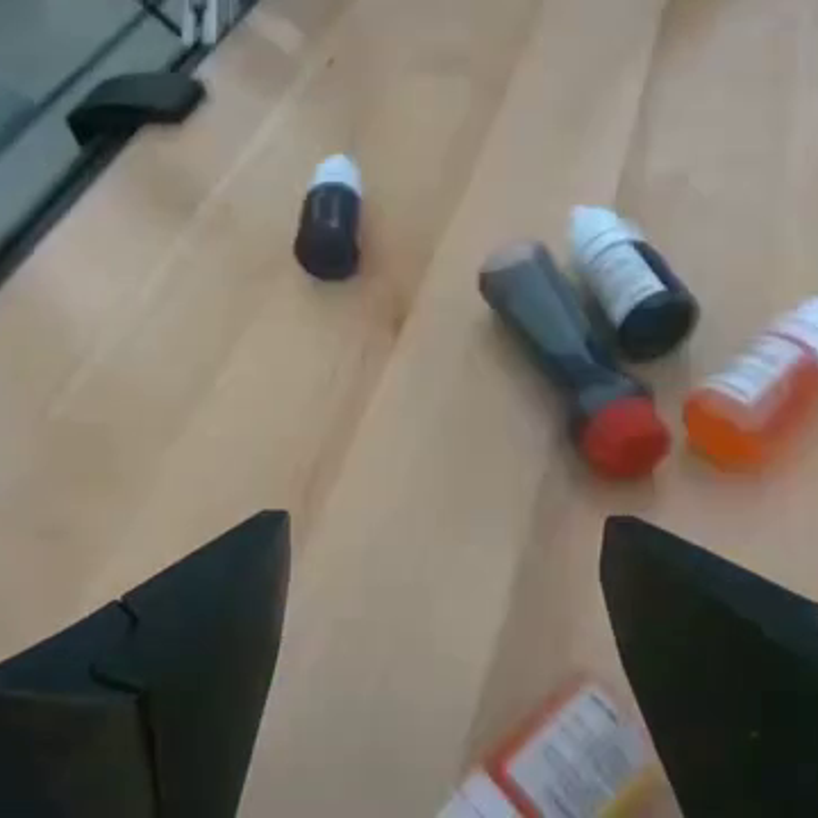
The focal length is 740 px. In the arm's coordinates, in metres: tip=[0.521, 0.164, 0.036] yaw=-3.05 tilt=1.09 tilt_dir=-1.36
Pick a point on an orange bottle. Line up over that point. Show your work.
Orange bottle: pixel (771, 380)
Where the gripper would land: (493, 653)
Error right in the image ≈ 0.061 m
Error up in the image ≈ 0.045 m
Image right, in the arm's axes = (cos(yaw), sin(yaw)) = (cos(-3.05), sin(-3.05)) = (-0.996, -0.091)
Image up, in the arm's axes = (-sin(yaw), cos(yaw)) = (0.091, -0.996)
Move = error right × image right + error up × image up = 0.061 × (-0.996, -0.091) + 0.045 × (0.091, -0.996) = (-0.057, -0.050) m
Target = tip + move = (0.521, 0.164) + (-0.057, -0.050) = (0.464, 0.114) m
Length of the move = √((-0.057)² + (-0.050)²) = 0.076 m
Lined up to begin with (within 0.02 m)? 0.076 ≥ 0.02, so no
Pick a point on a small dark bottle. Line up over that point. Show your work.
Small dark bottle: pixel (330, 221)
Where the gripper would land: (493, 653)
Error right in the image ≈ -0.035 m
Error up in the image ≈ 0.128 m
Image right, in the arm's axes = (cos(yaw), sin(yaw)) = (cos(-3.05), sin(-3.05)) = (-0.996, -0.091)
Image up, in the arm's axes = (-sin(yaw), cos(yaw)) = (0.091, -0.996)
Move = error right × image right + error up × image up = -0.035 × (-0.996, -0.091) + 0.128 × (0.091, -0.996) = (0.047, -0.124) m
Target = tip + move = (0.521, 0.164) + (0.047, -0.124) = (0.568, 0.040) m
Length of the move = √(0.047² + (-0.124)²) = 0.133 m
Lined up to begin with (within 0.02 m)? 0.133 ≥ 0.02, so no
